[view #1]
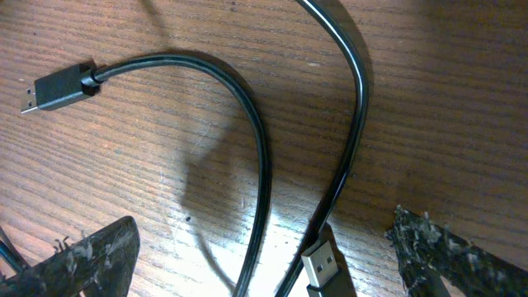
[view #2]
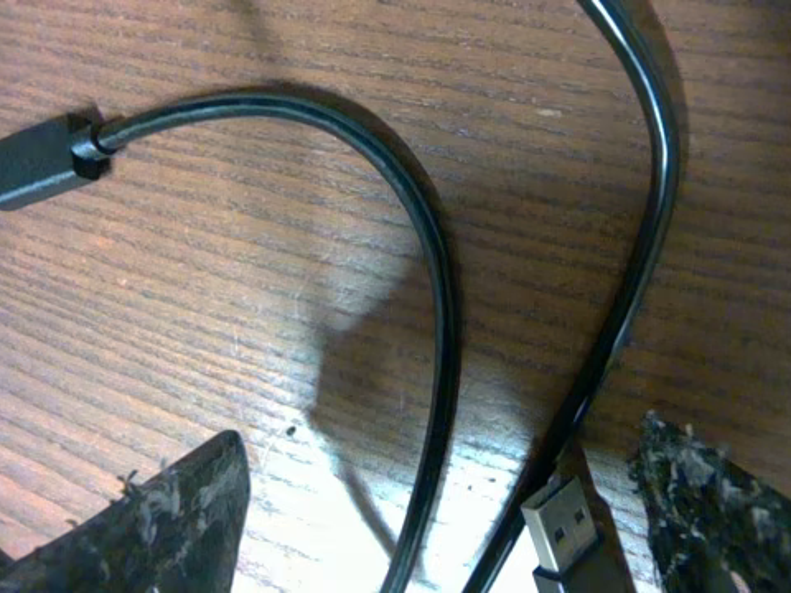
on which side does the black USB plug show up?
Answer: Left
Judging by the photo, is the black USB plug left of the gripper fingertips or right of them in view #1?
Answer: Left
